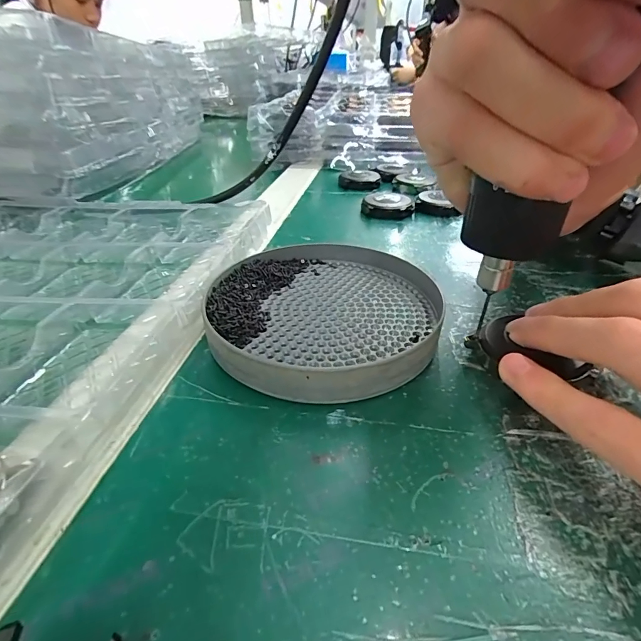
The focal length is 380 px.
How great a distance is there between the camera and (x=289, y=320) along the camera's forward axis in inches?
7.34

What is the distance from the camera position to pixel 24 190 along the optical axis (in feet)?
1.161

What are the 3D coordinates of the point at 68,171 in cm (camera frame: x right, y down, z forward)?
(-23.1, -13.6, 35.0)

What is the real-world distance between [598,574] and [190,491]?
11.7 centimetres

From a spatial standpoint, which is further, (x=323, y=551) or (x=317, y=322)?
(x=317, y=322)

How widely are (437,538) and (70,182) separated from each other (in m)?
0.408

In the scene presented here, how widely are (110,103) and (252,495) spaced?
449 millimetres

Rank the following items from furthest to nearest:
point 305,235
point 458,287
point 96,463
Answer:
point 305,235 → point 458,287 → point 96,463

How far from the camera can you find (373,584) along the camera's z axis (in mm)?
99

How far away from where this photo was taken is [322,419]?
0.480ft

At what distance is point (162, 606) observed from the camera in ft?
0.314

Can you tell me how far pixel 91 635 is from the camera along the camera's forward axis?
9.1cm

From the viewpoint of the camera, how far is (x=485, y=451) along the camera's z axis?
0.133m

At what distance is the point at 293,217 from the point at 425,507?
0.265 meters

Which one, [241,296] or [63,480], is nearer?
[63,480]

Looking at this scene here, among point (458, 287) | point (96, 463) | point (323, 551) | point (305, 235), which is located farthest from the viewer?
point (305, 235)

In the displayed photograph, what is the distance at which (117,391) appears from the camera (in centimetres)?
15.6

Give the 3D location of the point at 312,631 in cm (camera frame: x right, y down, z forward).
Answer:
(-0.2, 7.5, 9.2)

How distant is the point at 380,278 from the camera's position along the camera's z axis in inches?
8.70

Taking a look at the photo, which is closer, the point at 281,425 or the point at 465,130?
the point at 465,130

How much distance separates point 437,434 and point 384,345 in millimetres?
45

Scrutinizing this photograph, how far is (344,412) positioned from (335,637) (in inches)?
2.77

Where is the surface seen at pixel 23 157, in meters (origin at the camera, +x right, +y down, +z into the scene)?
(-0.268, -0.147, 0.344)
